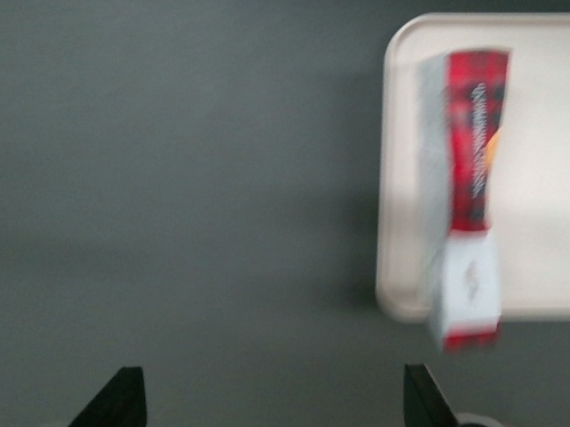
(1) Which lies at the greater depth: the spot at (526, 19) or the spot at (401, 423)?
Solution: the spot at (401, 423)
(2) Report the depth value at the spot at (160, 268).
Solution: about 0.414 m
(3) Tell me how far into the scene the spot at (321, 104) sits, measured from the camera.
Solution: about 0.377 m
